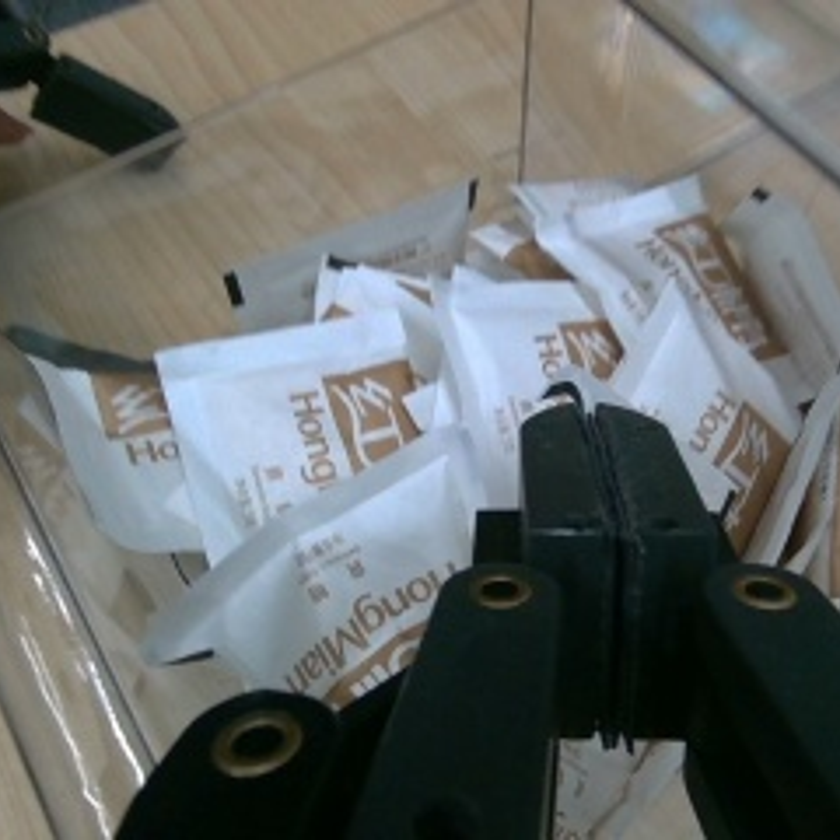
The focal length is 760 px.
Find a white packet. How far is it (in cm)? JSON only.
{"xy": [292, 414], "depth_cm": 15.0}
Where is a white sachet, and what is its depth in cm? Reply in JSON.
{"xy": [110, 407], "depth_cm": 15.4}
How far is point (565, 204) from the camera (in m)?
0.195
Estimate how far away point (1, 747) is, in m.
0.180
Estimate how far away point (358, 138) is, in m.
0.272
